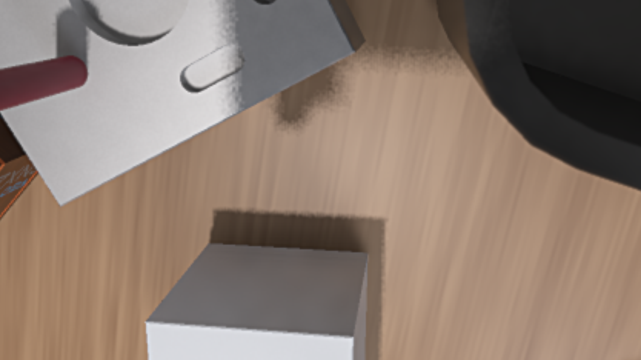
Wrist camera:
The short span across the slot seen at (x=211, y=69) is 0.3 inches.
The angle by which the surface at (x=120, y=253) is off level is 0 degrees.
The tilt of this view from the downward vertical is 18 degrees.
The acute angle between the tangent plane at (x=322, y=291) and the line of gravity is 0 degrees.
